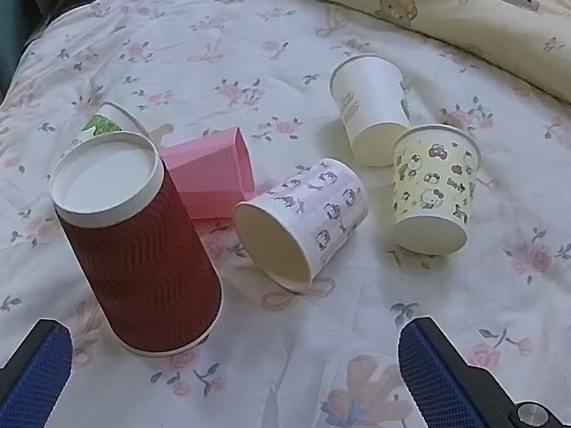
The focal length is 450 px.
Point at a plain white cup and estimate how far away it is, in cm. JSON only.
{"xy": [369, 117], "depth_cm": 33.7}
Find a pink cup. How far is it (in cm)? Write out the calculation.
Pixel: (212, 172)
Edge pixels: (199, 137), (225, 224)
Size in pixels = sqrt((225 - 199)**2 + (224 - 137)**2) = 91 px
Actual size ~ 6.7 cm
Distance = focal length * actual size / size in pixels = 450 * 6.7 / 91 = 33.1 cm
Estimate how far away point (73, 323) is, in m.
0.300
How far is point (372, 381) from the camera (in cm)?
23.7
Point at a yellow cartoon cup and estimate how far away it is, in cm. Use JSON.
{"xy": [434, 190], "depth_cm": 26.7}
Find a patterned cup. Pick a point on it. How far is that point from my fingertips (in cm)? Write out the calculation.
Where the fingertips would meet: at (238, 325), depth ~ 12.9 cm
Patterned cup: at (300, 220), depth ~ 26.0 cm
Ahead = object depth - fingertip depth = 26.0 - 12.9 = 13.1 cm
Right of the fingertips ~ 3.8 cm
Down from the fingertips ~ -2.6 cm
Distance = sqrt(ahead**2 + right**2 + down**2) = sqrt(13.1**2 + 3.8**2 + (-2.6)**2) = 13.9 cm
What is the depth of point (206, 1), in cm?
65.8
